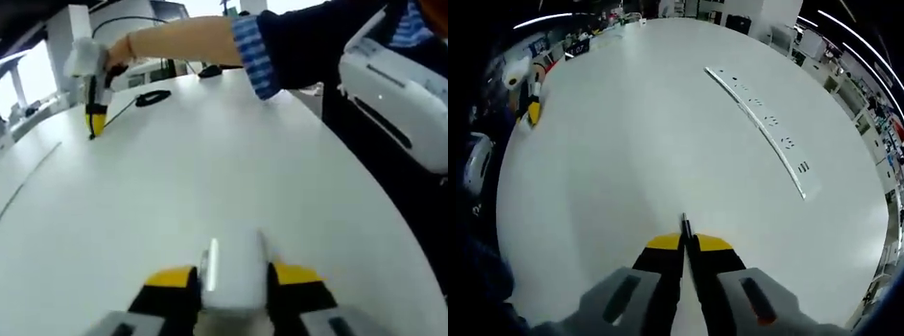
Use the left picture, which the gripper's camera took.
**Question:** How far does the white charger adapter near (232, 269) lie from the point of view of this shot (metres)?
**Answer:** 0.095 m

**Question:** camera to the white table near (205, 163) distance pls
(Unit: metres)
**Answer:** 0.228 m

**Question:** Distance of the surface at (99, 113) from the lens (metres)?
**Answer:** 0.338 m

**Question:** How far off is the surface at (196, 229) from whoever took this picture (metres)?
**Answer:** 0.156 m

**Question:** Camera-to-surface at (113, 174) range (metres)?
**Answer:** 0.236 m

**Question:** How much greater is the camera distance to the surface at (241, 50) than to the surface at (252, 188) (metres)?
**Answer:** 0.111 m

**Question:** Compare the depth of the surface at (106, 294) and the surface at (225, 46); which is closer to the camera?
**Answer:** the surface at (106, 294)

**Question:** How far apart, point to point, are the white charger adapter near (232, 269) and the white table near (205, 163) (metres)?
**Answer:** 0.147 m

